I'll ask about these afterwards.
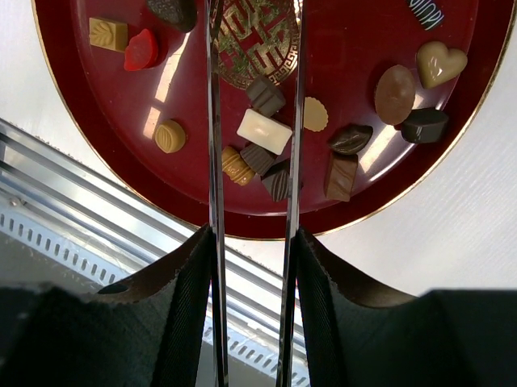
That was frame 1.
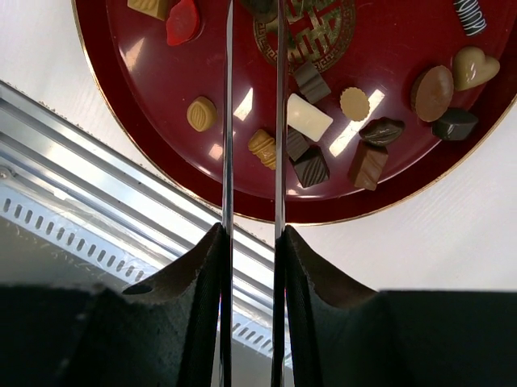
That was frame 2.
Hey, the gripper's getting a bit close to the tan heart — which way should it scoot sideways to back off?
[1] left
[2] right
[1]

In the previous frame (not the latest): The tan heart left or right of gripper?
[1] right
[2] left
[1]

